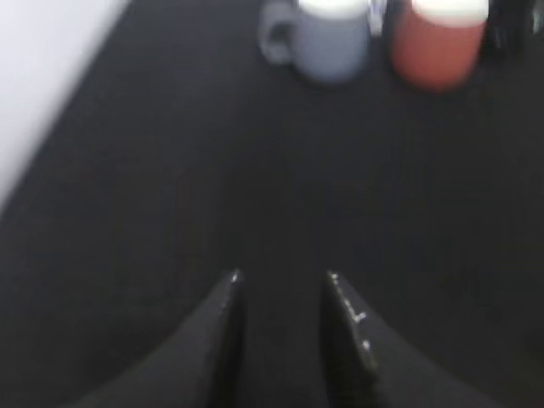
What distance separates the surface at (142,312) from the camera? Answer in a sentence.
Along the camera's viewing axis, the surface at (142,312) is 298 mm out.

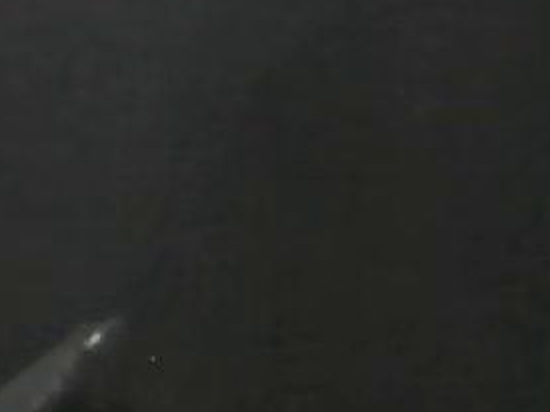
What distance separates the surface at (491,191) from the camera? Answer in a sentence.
Along the camera's viewing axis, the surface at (491,191) is 348 mm out.

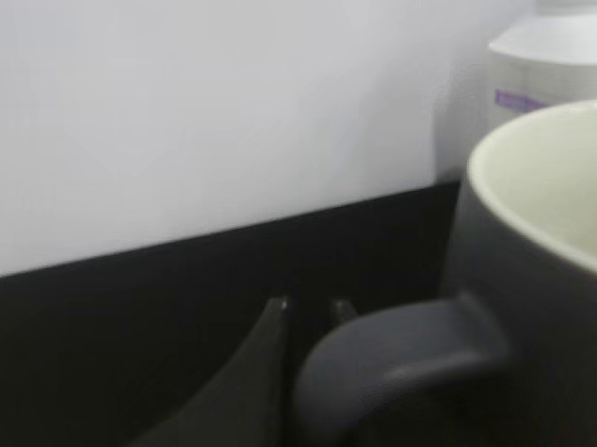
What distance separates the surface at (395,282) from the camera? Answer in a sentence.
Along the camera's viewing axis, the surface at (395,282) is 190 mm out.

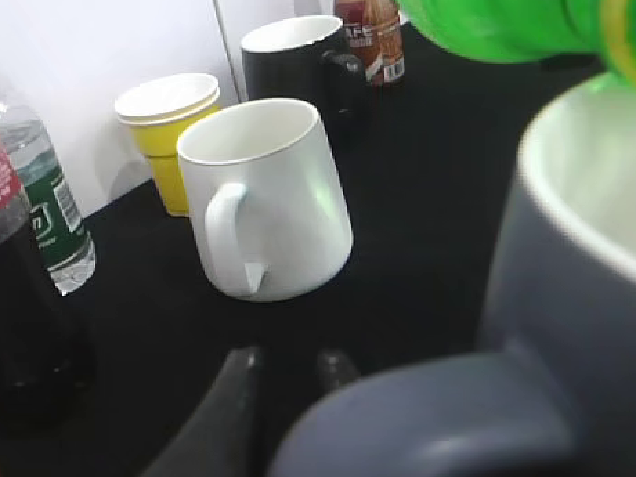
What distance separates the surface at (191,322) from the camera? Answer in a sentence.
Along the camera's viewing axis, the surface at (191,322) is 355 mm out.

